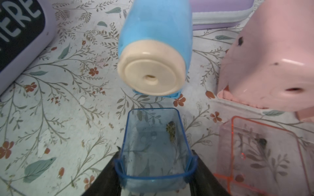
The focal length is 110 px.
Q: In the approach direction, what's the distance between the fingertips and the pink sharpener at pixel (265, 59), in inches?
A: 0.4in
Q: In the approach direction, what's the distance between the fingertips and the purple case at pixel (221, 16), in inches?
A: 5.1in
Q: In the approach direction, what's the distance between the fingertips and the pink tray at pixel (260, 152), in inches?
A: 0.5in
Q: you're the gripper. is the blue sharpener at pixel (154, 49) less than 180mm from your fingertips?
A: yes
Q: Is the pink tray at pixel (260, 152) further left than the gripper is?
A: no
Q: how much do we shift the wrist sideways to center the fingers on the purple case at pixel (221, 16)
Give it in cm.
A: right: 9.4cm
